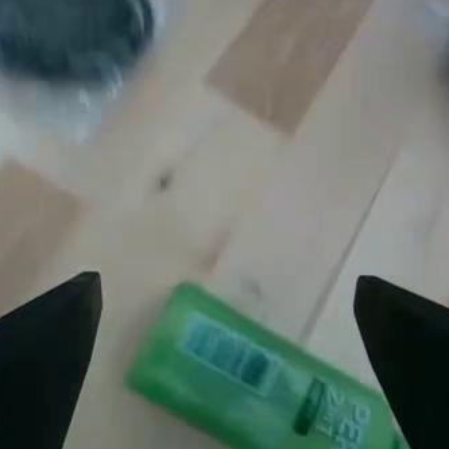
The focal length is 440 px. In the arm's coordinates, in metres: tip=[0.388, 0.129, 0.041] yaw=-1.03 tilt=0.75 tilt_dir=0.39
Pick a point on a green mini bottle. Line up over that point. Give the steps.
Green mini bottle: at (251, 390)
Going straight down, the gripper lands at: (207, 313)
Offset right in the image ≈ 0.013 m
Offset up in the image ≈ -0.023 m
Image right, in the arm's axes = (cos(yaw), sin(yaw)) = (cos(-1.03), sin(-1.03)) = (0.515, -0.857)
Image up, in the arm's axes = (-sin(yaw), cos(yaw)) = (0.857, 0.515)
Move = offset right × image right + offset up × image up = 0.013 × (0.515, -0.857) + (-0.023) × (0.857, 0.515) = (-0.013, -0.023) m
Goal = tip + move = (0.388, 0.129) + (-0.013, -0.023) = (0.375, 0.106) m
Length of the move = √((-0.013)² + (-0.023)²) = 0.026 m
Lined up to begin with (within 0.02 m)? 0.026 ≥ 0.02, so no
